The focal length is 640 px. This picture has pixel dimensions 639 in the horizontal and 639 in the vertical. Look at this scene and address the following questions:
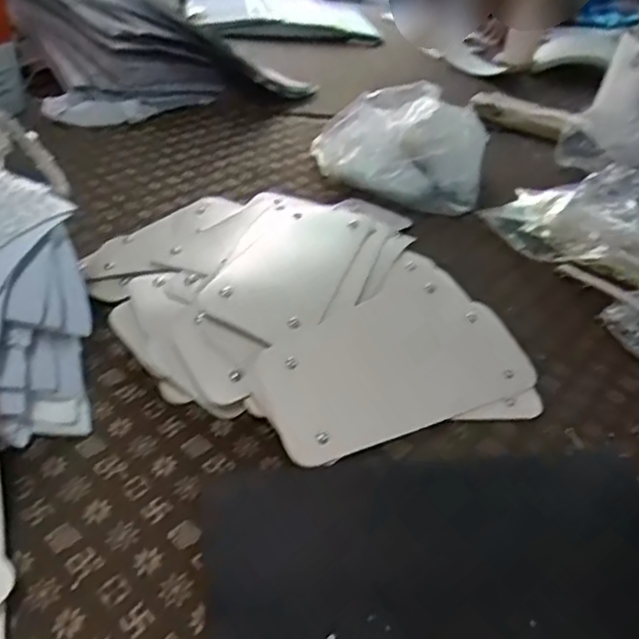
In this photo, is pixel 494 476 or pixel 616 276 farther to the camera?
pixel 616 276

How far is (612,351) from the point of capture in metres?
0.756

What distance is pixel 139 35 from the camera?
113.7cm

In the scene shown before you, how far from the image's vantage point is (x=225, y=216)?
89.4cm

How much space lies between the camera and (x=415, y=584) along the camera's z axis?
51.1cm

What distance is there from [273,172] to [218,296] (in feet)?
1.436

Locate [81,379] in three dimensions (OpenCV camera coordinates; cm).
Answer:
(-22.7, 5.7, 61.4)

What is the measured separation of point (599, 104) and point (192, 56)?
773 mm

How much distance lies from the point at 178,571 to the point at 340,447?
18.1 centimetres

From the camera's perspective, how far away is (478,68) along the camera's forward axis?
5.442 feet

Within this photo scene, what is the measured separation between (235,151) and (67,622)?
2.705 ft

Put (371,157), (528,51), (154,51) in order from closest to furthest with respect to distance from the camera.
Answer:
1. (371,157)
2. (154,51)
3. (528,51)

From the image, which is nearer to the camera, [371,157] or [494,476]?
[494,476]

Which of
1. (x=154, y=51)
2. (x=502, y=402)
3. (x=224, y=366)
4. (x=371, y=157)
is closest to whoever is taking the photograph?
(x=224, y=366)

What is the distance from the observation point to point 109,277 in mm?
738

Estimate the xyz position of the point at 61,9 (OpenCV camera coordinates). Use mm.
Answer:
(-460, -553, 1145)

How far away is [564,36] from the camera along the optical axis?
6.201 feet

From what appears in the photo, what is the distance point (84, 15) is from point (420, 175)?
671 millimetres

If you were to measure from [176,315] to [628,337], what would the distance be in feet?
1.749

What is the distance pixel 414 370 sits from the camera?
2.182 feet

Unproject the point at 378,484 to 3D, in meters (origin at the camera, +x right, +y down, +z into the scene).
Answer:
(0.050, 0.140, 0.545)

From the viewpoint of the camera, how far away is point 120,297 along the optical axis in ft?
2.310
